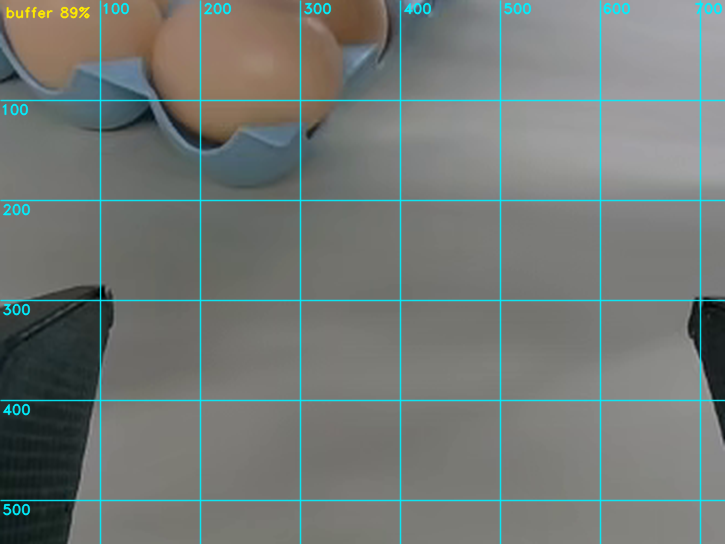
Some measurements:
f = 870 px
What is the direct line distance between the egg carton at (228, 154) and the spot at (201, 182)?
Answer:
Approx. 2.0 centimeters.
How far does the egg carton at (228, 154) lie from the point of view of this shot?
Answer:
Approx. 17.6 centimeters.
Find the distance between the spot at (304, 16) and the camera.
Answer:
Approx. 17.5 centimeters.
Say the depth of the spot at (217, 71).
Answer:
Approx. 17.2 centimeters.
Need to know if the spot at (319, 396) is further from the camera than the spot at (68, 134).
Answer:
No.
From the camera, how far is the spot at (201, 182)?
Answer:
Approx. 19.4 centimeters.
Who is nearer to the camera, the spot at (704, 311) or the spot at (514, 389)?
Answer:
The spot at (704, 311).
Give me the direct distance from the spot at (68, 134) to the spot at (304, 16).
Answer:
Approx. 6.5 centimeters.
